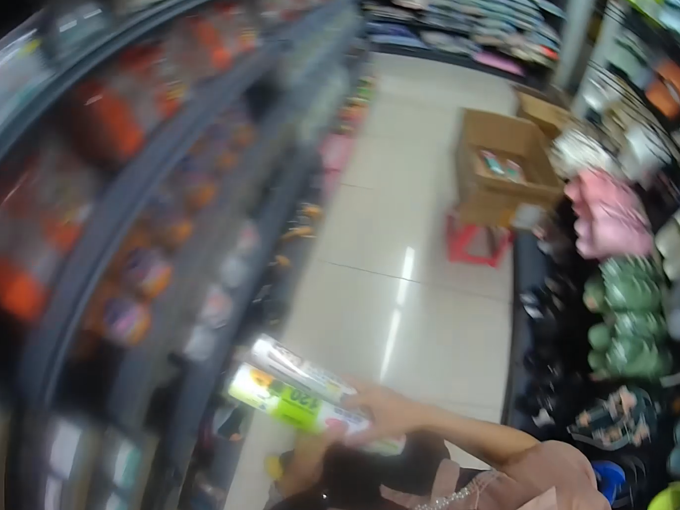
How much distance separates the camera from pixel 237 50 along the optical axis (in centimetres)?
66.7

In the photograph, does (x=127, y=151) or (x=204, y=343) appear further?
(x=204, y=343)

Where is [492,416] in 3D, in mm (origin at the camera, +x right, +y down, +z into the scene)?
(735, 763, 1177)

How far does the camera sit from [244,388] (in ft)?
1.154

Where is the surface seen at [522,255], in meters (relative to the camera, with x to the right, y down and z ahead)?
(1.036, -0.001, 1.517)

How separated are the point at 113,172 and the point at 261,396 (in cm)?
48.7

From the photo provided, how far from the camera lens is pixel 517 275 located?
148.8 cm

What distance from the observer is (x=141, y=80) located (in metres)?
0.468

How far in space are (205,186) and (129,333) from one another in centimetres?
44.1

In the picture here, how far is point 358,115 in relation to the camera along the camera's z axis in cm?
199.5

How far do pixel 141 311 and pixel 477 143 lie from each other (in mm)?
1511

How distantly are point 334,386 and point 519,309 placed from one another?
1.286 meters

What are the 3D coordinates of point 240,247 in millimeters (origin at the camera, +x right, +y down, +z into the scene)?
(-347, -27, 1032)

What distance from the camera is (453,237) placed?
164.7 centimetres

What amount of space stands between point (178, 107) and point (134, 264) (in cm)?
37.9

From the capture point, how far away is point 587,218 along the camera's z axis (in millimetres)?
946

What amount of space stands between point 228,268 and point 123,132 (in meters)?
0.591

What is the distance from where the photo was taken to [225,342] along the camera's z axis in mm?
1006

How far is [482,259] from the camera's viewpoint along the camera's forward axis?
62.25 inches
